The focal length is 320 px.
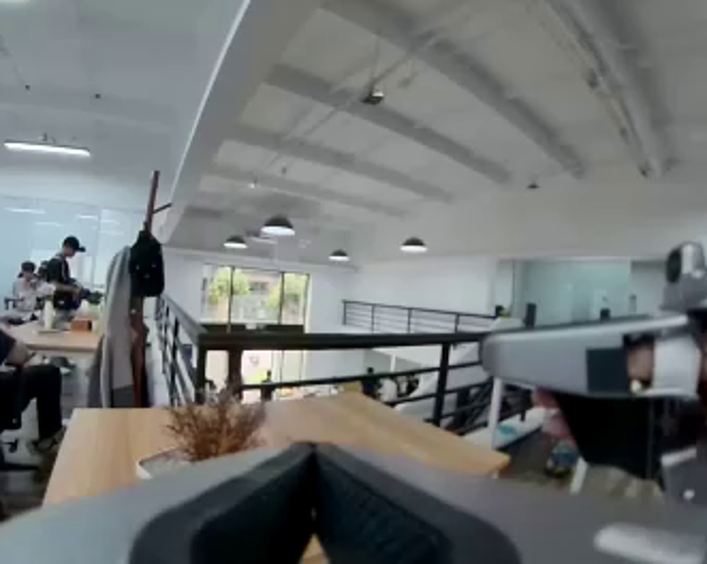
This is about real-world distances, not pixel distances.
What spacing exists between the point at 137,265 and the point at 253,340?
605mm

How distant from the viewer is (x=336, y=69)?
3.392 metres

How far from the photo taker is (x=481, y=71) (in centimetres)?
326.6

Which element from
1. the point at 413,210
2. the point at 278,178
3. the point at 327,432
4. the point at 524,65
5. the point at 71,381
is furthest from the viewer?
the point at 413,210

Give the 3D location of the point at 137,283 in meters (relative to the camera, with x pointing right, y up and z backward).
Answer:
(-0.938, -0.002, -1.213)

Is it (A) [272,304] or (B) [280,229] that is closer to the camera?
(B) [280,229]

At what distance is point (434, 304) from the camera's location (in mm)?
7244

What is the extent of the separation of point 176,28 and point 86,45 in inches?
43.99

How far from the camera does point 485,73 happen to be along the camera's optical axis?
328.7 centimetres

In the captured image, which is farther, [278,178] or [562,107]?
[278,178]

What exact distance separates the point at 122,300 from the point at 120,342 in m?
0.193

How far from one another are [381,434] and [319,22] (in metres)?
3.412

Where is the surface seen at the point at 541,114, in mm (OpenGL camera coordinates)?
(2649, 2278, -3985)

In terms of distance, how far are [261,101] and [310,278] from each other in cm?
424.2

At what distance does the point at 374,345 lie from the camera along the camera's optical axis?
71.34 inches

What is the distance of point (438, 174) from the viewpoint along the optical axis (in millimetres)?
6377

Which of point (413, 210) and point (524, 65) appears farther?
point (413, 210)

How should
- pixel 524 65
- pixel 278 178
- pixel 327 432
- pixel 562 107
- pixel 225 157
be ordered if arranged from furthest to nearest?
pixel 278 178
pixel 225 157
pixel 562 107
pixel 524 65
pixel 327 432

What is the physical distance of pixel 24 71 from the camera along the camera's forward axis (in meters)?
2.303

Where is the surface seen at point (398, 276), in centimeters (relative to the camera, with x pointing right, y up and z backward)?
(104.4, 12.5, -753.2)

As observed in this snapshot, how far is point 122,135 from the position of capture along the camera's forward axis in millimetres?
4144

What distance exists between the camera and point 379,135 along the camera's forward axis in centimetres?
495.4

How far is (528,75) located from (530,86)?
0.237 metres
